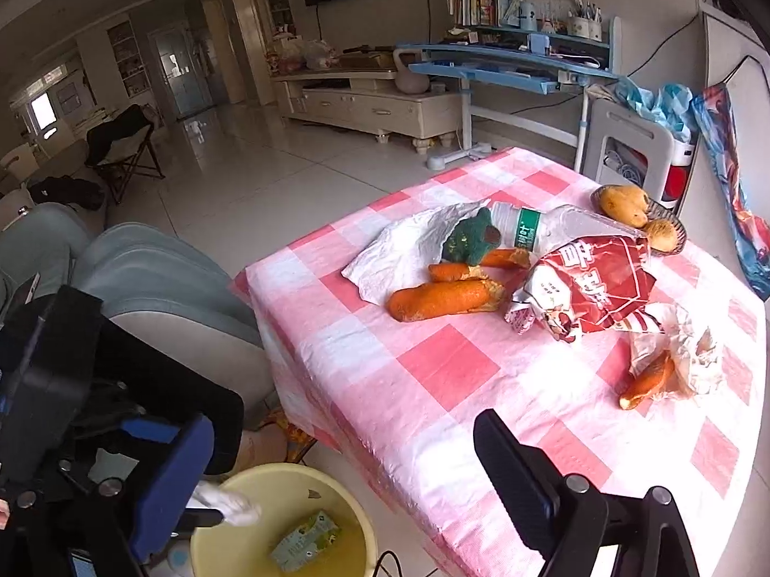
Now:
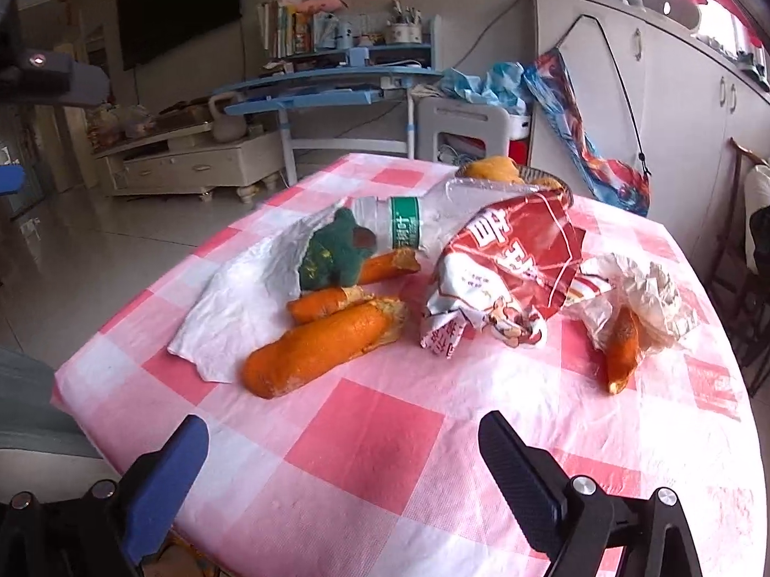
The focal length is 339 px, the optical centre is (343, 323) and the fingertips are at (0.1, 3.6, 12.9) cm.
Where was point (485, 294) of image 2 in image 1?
[551, 299]
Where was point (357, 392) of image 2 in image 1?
[454, 335]
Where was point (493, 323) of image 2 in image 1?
[546, 319]
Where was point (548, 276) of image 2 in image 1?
[611, 303]
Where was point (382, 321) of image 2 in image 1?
[485, 296]
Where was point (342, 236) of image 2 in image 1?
[478, 230]
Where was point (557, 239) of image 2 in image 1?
[629, 278]
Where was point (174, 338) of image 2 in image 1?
[347, 266]
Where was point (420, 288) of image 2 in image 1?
[518, 281]
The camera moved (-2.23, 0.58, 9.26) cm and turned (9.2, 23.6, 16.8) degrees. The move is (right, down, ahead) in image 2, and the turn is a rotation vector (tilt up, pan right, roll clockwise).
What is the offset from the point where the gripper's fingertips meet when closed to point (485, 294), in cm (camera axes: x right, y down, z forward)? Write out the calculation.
Same point in image 1: (551, 299)
Lens distortion: too large to triangulate
Estimated depth ≈ 15.2 cm
Right of the camera ≈ 6.8 cm
Down from the camera ≈ -1.4 cm
From the fingertips = (right, down, depth) - fingertips = (6.8, -1.4, 15.2) - (0.1, 3.6, 12.9) = (6.7, -5.0, 2.3) cm
Between the fingers? no
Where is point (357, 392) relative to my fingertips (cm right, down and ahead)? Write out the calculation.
Same point in image 1: (454, 335)
Lens distortion: too large to triangulate
Estimated depth ≈ 16.6 cm
Right of the camera = (x - centre x) × depth / focal length = (357 - 343) × 16.6 / 339 = 0.7 cm
Down from the camera = (y - centre y) × depth / focal length = (392 - 323) × 16.6 / 339 = 3.4 cm
From the fingertips = (right, down, depth) - fingertips = (0.7, 3.4, 16.6) - (0.1, 3.6, 12.9) = (0.6, -0.2, 3.7) cm
Between the fingers? no
